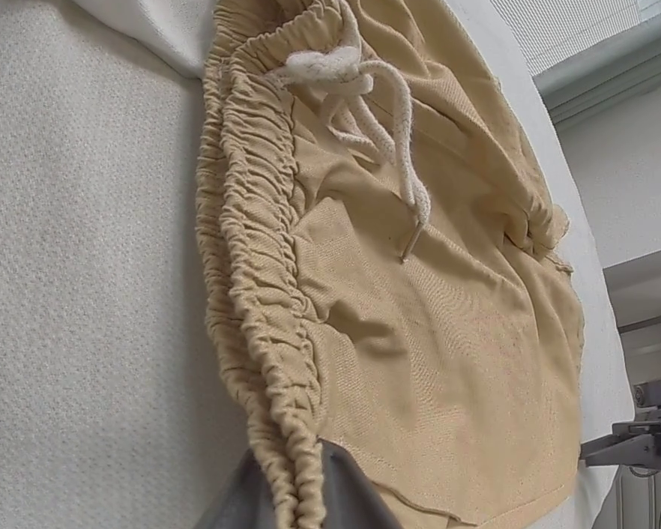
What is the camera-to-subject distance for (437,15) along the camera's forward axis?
0.197 m

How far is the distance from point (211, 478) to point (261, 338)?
0.143 feet

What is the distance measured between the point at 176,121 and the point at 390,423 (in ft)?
0.428

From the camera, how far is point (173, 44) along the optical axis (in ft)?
0.359

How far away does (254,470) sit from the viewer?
0.074 m

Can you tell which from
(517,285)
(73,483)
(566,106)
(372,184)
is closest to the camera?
(73,483)

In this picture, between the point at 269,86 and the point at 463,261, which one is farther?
the point at 463,261

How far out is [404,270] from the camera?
176mm

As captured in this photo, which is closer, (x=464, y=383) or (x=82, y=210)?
(x=82, y=210)

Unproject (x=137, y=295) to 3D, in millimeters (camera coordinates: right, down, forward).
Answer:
(-49, 8, 92)

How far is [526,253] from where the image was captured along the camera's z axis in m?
0.297

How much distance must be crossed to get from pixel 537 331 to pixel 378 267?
0.228 metres

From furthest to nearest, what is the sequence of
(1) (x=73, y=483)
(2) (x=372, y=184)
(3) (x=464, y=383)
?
(3) (x=464, y=383) > (2) (x=372, y=184) > (1) (x=73, y=483)

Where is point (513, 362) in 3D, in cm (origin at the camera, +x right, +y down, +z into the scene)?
(12.4, 6.6, 24.9)

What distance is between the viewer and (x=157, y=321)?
3.71 inches

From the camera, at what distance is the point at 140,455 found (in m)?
0.080

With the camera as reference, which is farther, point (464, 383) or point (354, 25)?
point (464, 383)

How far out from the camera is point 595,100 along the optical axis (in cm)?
160.8

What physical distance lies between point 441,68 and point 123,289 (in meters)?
0.190

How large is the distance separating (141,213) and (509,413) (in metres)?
0.240

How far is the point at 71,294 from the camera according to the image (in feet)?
0.262

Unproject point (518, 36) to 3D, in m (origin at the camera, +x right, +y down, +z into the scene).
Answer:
(0.818, -0.945, 1.416)

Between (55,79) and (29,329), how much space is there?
0.228ft
